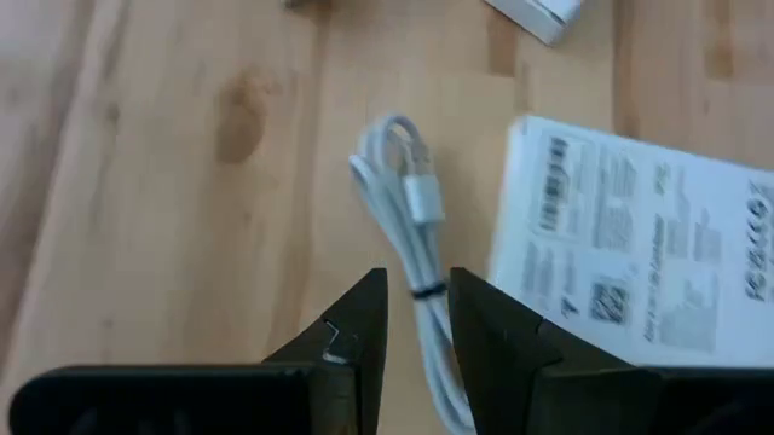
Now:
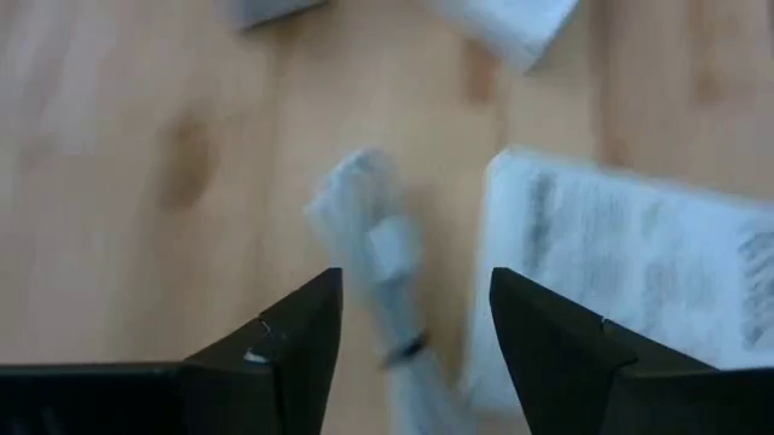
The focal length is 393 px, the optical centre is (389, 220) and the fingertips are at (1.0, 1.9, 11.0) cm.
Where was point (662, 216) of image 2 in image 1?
[671, 177]
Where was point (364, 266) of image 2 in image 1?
[395, 215]
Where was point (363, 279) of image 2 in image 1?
[395, 224]
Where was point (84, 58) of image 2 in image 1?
[152, 29]
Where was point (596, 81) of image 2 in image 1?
[616, 56]
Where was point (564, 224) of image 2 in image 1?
[580, 179]
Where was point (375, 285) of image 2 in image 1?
[406, 228]
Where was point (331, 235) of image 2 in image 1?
[366, 189]
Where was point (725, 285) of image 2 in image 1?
[731, 239]
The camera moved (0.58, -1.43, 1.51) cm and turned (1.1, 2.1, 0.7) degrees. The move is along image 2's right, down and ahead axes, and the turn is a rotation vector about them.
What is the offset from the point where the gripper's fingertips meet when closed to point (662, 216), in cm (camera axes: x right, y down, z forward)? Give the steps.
In image 1: (671, 177)
Lens distortion: small
Corrected for the turn = (671, 177) rotated by (-1.1, -2.1, -0.7) degrees = (649, 182)
Disparity in y = 182 − 216 = -34 px
Pixels from centre = 182 − 220 = -38 px
Depth = (focal length × move down − pixels from centre × move ahead) / disparity = (393 × (-1.43) − (-38) × 1.51) / (-34) = (-561.99 − (-57.38)) / (-34) = -504.61 / (-34) = 14.8 cm
Right of the camera ≈ 10.4 cm
Down from the camera ≈ -0.2 cm
From the fingertips = (right, down, depth) − fingertips = (10.4, -0.2, 14.8) − (1.0, 1.9, 11.0) = (9.4, -2.1, 3.8) cm
Between the fingers? no
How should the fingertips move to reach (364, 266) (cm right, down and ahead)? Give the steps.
In image 1: (395, 215)
Lens distortion: small
Corrected for the turn = (395, 215) rotated by (-1.1, -2.1, -0.7) degrees = (381, 223)
Disparity in y = 223 − 266 = -43 px
Pixels from centre = 223 − 220 = 3 px
Depth = (focal length × move down − pixels from centre × move ahead) / disparity = (393 × (-1.43) − 3 × 1.51) / (-43) = (-561.99 − 4.53) / (-43) = -566.52 / (-43) = 13.2 cm
Right of the camera = (x − centre x) × depth / focal length = (364 − 389) × 13.2 / 393 = -0.8 cm
Down from the camera = (y − centre y) × depth / focal length = (266 − 220) × 13.2 / 393 = 1.5 cm
From the fingertips = (right, down, depth) − fingertips = (-0.8, 1.5, 13.2) − (1.0, 1.9, 11.0) = (-1.8, -0.4, 2.2) cm
Between the fingers? no
